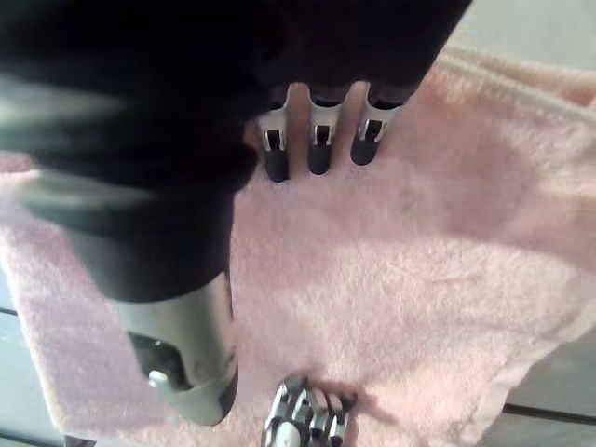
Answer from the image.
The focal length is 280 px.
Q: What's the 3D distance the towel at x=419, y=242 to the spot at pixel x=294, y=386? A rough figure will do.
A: ~131 mm
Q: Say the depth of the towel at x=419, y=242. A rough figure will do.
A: ~173 mm
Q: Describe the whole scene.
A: A pink towel lies spread over a pale grey surface. A large black and silver robot hand reaches over it from the top of the view, with its fingers pointing down. Another metallic robot hand is visible at the bottom edge, resting near the towel's lower side.
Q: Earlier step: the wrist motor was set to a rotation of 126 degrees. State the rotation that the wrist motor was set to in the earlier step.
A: The wrist motor was set to a rotation of 126 degrees.
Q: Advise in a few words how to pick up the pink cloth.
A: Pinch an edge and lift gently.
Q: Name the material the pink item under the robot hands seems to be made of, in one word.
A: Fabric
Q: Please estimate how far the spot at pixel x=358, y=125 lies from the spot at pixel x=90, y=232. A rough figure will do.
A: ~126 mm
